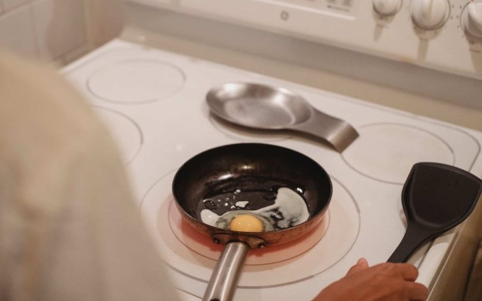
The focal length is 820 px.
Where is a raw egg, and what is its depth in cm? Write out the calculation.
Position in the image: (262, 216)
Edges: (203, 222), (307, 207)
Size in pixels = √((307 - 203)² + (222 - 207)²) = 105 px
Physical size ≈ 12.2 cm
Depth = focal length × physical size / size in pixels = 820 × 12.2 / 105 = 95.3 cm
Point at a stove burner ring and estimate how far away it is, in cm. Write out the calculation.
Position in the image: (258, 271)
Edges: (153, 237), (352, 246)
Size in pixels = √((352 - 153)² + (246 - 237)²) = 199 px
Physical size ≈ 22.4 cm
Depth = focal length × physical size / size in pixels = 820 × 22.4 / 199 = 92.3 cm
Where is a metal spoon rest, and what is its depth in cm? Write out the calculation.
Position in the image: (277, 112)
Edges: (208, 92), (358, 135)
Size in pixels = √((358 - 208)² + (135 - 92)²) = 156 px
Physical size ≈ 21.8 cm
Depth = focal length × physical size / size in pixels = 820 × 21.8 / 156 = 114.6 cm
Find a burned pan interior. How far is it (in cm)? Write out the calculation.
Position in the image: (244, 168)
Edges: (173, 180), (331, 186)
Size in pixels = √((331 - 173)² + (186 - 180)²) = 158 px
Physical size ≈ 19.6 cm
Depth = focal length × physical size / size in pixels = 820 × 19.6 / 158 = 101.7 cm
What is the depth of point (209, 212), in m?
0.973
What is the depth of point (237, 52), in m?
1.273
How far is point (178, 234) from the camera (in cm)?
94.0
